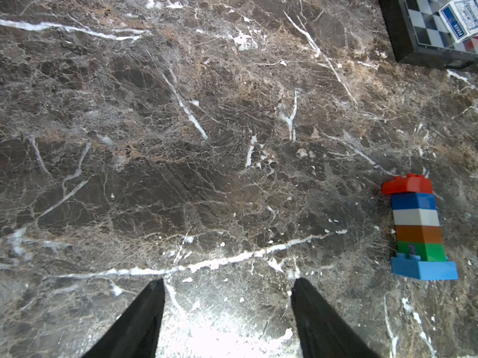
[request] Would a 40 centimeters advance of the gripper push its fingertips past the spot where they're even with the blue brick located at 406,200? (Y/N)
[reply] Y
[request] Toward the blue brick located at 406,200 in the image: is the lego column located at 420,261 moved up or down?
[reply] up
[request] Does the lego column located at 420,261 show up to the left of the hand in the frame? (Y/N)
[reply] N
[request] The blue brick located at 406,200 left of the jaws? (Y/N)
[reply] N
